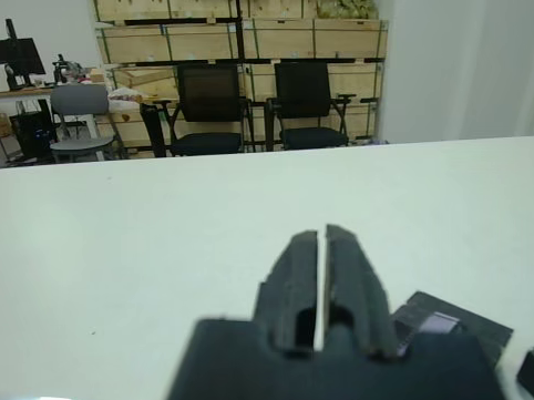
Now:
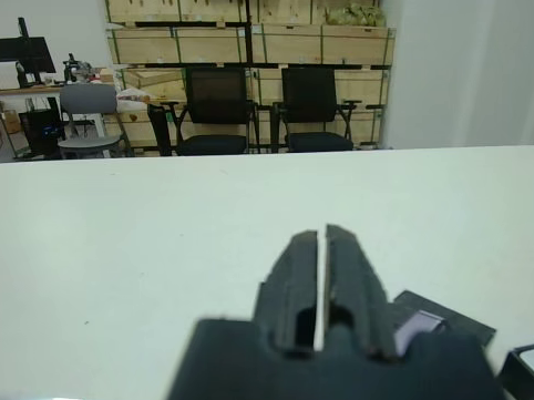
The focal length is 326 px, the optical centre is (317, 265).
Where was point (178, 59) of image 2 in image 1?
[169, 57]
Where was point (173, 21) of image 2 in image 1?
[163, 18]
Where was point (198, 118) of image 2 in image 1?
[192, 116]
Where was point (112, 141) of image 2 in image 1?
[105, 142]
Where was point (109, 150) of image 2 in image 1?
[102, 151]
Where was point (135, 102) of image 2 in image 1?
[127, 102]
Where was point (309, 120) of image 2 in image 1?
[304, 115]
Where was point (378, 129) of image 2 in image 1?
[373, 122]
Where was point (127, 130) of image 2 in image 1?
[120, 130]
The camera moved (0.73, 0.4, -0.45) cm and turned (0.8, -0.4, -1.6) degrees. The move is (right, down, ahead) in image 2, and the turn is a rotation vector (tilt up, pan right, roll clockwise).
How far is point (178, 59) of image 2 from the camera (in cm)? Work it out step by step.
Match in image 1: (169, 57)
Lens distortion: small
With the camera's turn undone = (169, 57) rotated by (-0.8, 0.4, 1.6) degrees = (179, 60)
Disparity in x = 179 - 178 = 1 px, too small to triangulate
Depth ~ 249.6 cm
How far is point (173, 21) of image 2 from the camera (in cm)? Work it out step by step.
Match in image 1: (163, 18)
Lens distortion: small
With the camera's turn undone = (163, 18) rotated by (-0.8, 0.4, 1.6) degrees = (174, 22)
Disparity in x = 174 - 173 = 1 px, too small to triangulate
Depth ~ 241.2 cm
